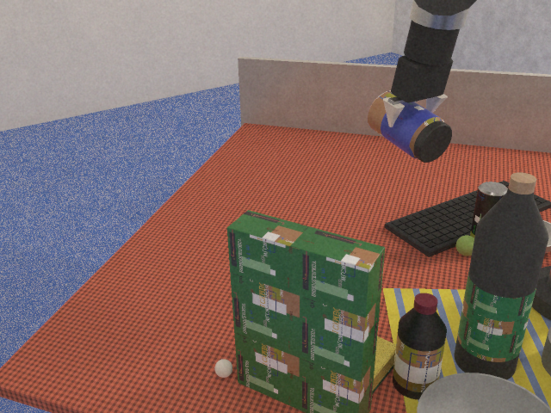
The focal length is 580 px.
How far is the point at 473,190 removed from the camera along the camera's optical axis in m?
1.38

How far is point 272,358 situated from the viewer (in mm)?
800

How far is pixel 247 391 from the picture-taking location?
851 mm

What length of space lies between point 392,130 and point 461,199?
0.45 m

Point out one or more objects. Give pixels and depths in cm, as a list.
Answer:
- ball [223,368]: 86.1 cm
- bottle [418,348]: 78.8 cm

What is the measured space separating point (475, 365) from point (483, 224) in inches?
8.68

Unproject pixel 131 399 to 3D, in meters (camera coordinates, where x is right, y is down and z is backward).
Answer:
(-0.211, 0.283, -0.839)

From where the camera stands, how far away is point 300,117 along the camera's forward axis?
1.72 m

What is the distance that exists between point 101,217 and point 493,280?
2.13 meters

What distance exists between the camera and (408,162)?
59.75 inches

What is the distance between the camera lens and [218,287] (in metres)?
1.07

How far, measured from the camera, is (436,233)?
1.19 metres

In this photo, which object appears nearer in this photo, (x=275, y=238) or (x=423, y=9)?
(x=275, y=238)

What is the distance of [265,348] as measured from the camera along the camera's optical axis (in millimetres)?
798

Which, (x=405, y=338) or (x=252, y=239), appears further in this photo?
(x=405, y=338)

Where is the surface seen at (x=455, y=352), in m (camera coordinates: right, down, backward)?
(0.274, 0.223, -0.903)

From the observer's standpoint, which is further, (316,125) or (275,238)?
(316,125)

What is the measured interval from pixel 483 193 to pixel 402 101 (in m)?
0.30
